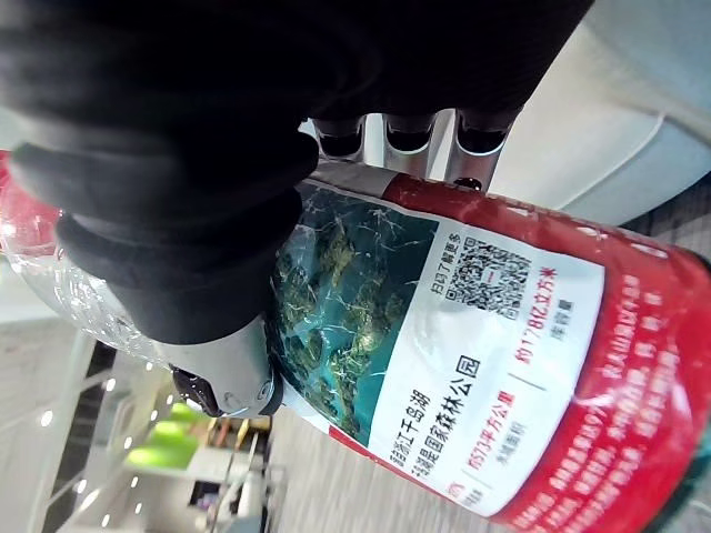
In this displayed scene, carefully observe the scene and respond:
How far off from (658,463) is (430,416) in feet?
0.110

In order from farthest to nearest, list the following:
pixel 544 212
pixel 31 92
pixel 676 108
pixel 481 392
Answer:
pixel 676 108, pixel 544 212, pixel 481 392, pixel 31 92

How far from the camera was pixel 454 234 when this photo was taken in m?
0.066

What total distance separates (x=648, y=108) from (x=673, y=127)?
0.043 m

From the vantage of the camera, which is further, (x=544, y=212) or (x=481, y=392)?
(x=544, y=212)

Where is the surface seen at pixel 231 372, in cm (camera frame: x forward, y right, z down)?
(6.8, -2.4, 1.9)

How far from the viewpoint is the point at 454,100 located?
61mm

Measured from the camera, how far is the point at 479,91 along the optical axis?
0.060 meters

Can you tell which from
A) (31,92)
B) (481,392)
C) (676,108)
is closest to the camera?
(31,92)

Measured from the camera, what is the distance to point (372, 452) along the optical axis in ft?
0.242

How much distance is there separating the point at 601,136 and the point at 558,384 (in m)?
0.547

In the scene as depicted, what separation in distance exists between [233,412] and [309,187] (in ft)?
0.184

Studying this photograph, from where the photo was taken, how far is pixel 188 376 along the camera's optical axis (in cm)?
6.7

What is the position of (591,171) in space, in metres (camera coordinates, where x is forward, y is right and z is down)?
(0.483, 0.353, -0.154)

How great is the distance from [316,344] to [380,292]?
18mm

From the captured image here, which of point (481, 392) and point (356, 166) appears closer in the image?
point (481, 392)

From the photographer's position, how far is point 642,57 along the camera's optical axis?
35.5 cm

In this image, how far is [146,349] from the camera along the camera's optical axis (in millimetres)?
97

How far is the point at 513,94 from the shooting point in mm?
69

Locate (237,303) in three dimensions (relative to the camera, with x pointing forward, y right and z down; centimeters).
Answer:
(6.0, -2.0, 0.5)

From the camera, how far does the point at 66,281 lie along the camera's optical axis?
98 mm
